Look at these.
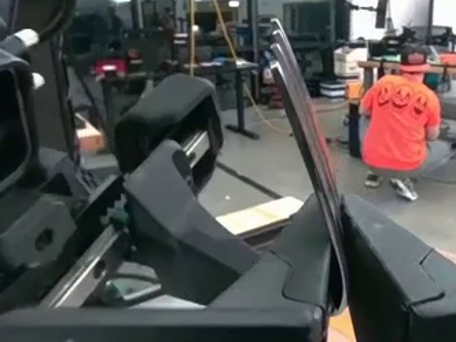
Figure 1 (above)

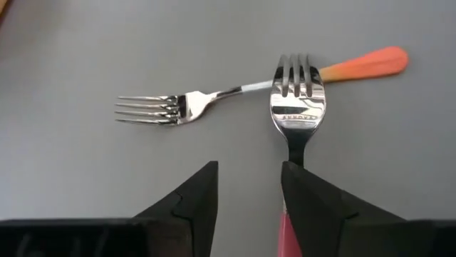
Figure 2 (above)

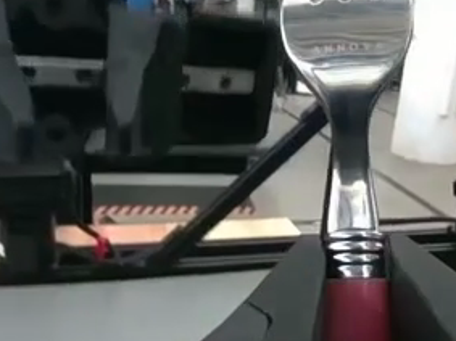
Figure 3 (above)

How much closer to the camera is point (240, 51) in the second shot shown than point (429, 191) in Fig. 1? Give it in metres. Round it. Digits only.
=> 2.7
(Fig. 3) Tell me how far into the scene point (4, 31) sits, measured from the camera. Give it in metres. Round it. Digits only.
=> 0.2
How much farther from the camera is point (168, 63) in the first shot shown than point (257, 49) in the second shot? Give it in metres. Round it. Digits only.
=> 3.9
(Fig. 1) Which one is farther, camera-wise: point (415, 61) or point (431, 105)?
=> point (415, 61)
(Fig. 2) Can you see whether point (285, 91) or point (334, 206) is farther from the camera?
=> point (285, 91)
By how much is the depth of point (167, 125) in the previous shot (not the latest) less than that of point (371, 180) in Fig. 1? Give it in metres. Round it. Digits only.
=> 2.9
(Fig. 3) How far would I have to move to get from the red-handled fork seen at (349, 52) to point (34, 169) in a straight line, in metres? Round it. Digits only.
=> 0.5
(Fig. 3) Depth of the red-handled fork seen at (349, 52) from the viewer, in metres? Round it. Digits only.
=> 0.1
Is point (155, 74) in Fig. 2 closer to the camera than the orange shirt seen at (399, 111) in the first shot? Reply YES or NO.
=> YES
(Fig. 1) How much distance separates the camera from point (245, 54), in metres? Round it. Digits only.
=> 5.0
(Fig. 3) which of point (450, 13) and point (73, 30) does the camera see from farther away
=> point (450, 13)
